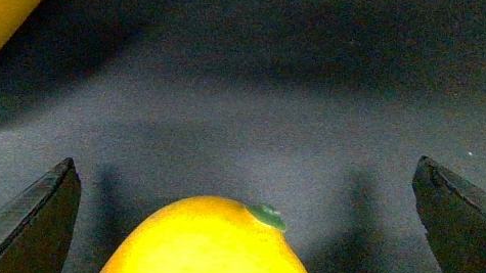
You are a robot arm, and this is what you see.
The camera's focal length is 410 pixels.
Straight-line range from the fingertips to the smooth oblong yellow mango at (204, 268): 28 millimeters.
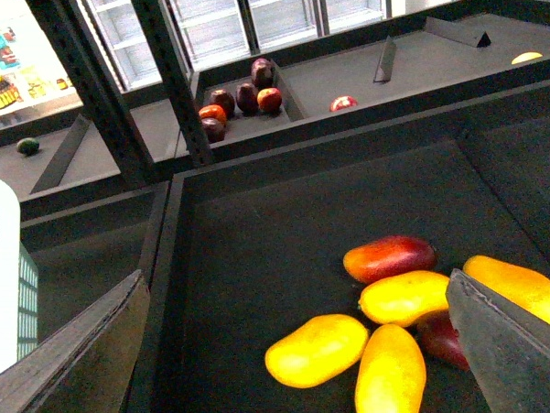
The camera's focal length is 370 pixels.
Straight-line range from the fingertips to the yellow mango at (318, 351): 355 millimeters.
